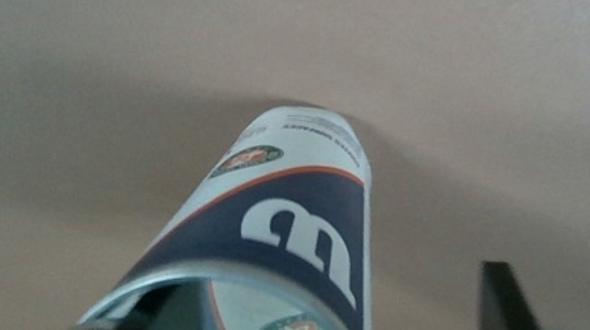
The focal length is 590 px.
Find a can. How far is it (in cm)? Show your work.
Position in the image: (270, 233)
Edge pixels: (125, 277), (369, 271)
Size in pixels = √((369 − 125)² + (277 − 271)²) = 244 px
True size ≈ 6.2 cm
Depth = focal length × true size ÷ size in pixels = 590 × 6.2 ÷ 244 = 15.0 cm
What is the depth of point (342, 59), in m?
0.33
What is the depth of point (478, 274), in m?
0.35
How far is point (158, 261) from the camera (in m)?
0.13
